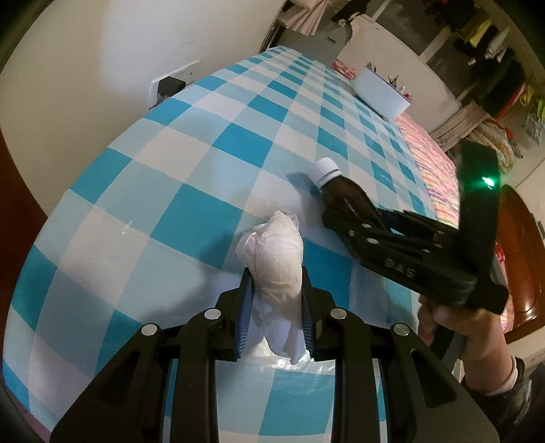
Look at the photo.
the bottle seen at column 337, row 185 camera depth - 183 millimeters.
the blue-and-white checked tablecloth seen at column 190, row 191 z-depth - 161 millimeters.
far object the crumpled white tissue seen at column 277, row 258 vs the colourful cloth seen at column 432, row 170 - The colourful cloth.
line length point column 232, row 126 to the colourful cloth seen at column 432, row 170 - 742 millimeters.
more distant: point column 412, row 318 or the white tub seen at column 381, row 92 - The white tub seen at column 381, row 92.
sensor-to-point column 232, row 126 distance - 224 millimeters.
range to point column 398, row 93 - 483 millimeters.
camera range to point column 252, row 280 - 107 millimeters.
